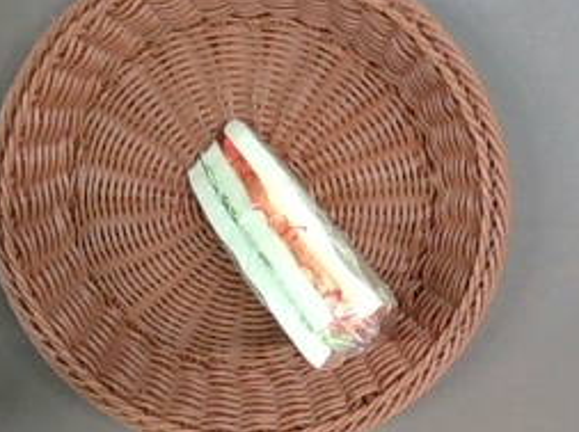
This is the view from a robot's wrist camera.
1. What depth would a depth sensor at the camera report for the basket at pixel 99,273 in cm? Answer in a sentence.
The depth is 54.9 cm.
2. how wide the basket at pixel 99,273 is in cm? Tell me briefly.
29.2 cm, roughly.
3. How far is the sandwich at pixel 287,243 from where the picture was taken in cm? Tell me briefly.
46.4 cm from the camera.
